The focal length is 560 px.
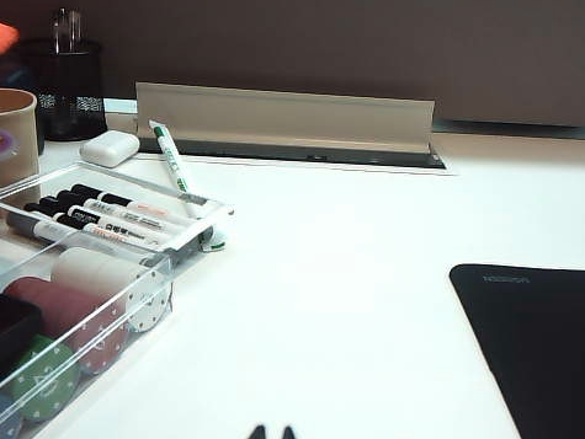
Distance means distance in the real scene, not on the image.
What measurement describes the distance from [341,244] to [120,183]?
21.1cm

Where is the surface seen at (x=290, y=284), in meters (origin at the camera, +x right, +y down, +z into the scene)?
(-0.002, 0.048, 0.414)

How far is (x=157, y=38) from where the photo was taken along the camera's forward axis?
69.5 cm

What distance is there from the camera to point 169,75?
718 mm

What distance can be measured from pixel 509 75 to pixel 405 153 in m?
0.180

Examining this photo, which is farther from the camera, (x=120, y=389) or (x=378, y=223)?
(x=378, y=223)

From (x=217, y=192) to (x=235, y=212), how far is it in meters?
0.045

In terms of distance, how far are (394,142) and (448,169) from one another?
9.6 cm

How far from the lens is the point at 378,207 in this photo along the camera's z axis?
0.539m

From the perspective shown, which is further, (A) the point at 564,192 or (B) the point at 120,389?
(A) the point at 564,192

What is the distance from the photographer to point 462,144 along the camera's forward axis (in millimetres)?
719

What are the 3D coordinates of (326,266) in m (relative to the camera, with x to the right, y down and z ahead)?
(0.027, 0.037, 0.439)

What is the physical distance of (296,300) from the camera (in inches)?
15.61

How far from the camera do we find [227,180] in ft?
1.911

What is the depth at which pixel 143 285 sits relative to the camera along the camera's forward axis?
343mm

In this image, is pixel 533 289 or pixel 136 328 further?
pixel 533 289

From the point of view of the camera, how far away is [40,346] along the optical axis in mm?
294
